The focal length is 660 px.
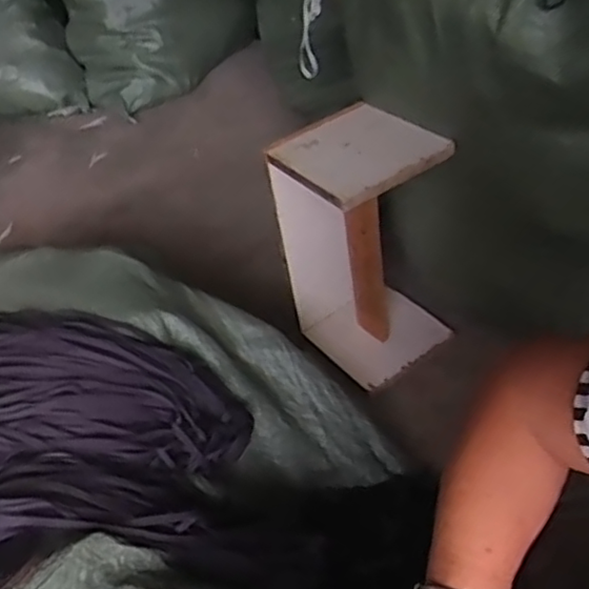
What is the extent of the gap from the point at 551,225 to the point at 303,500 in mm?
516

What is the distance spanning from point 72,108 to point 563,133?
202.1cm

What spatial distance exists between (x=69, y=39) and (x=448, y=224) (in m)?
1.875

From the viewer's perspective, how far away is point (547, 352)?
103.1 centimetres

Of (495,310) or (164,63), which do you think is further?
(164,63)

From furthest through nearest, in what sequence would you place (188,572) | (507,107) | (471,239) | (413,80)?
(471,239), (413,80), (507,107), (188,572)

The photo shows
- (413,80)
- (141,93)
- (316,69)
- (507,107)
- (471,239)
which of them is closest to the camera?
(507,107)

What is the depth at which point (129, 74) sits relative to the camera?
2308 mm

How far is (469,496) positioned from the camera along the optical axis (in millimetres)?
382

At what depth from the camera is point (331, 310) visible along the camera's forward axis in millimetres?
1331

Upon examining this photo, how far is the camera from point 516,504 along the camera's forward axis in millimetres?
383

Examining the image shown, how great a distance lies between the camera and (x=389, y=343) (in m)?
1.281

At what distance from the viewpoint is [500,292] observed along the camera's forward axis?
116.1 cm

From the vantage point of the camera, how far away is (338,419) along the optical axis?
1.023m

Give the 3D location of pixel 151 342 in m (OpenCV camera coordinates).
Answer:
(-0.183, 0.061, 0.842)

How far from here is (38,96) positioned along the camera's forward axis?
2316 millimetres

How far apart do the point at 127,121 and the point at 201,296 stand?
1.594 meters

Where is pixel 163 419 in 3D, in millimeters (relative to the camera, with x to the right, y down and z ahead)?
(-154, 146, 773)

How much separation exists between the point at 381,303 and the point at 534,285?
12.59 inches

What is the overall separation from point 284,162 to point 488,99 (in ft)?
1.053

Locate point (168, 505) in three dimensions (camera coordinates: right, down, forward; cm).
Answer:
(-13.4, 22.5, 70.3)

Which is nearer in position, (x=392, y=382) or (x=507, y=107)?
(x=507, y=107)

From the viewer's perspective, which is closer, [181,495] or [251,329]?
[181,495]
